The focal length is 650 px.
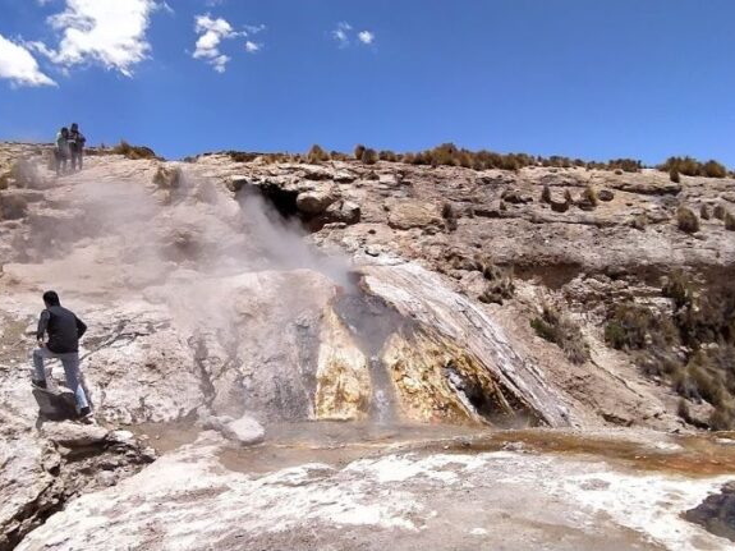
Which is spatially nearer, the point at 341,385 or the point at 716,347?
the point at 341,385

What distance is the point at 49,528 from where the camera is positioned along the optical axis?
16.7 ft

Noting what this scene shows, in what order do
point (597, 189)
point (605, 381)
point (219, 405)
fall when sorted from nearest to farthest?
point (219, 405) → point (605, 381) → point (597, 189)

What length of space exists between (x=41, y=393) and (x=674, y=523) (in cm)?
603

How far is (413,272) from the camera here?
12.7 m

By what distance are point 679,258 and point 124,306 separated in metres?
11.9

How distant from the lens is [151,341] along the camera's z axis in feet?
28.0

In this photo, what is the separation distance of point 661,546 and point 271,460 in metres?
3.51

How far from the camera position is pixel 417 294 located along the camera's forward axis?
11.1 metres

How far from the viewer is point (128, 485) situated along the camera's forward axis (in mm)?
5781

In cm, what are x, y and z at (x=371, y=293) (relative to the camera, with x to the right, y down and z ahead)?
(4, 28, 1023)

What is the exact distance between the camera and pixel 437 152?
1896cm

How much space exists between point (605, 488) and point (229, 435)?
148 inches

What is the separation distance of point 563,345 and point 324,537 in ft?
29.3

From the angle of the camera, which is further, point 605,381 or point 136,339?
point 605,381

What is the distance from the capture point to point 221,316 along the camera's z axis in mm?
9551

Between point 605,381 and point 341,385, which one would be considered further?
point 605,381

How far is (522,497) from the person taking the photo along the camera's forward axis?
5113 millimetres

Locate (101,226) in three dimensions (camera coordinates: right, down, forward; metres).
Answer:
(-5.50, -1.00, 13.05)

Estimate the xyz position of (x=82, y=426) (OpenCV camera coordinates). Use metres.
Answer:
(-2.91, 1.54, 6.43)

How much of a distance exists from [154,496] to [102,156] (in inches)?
546

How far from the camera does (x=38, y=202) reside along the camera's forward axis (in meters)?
13.6

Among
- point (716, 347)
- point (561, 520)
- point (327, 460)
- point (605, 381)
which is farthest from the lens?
point (716, 347)
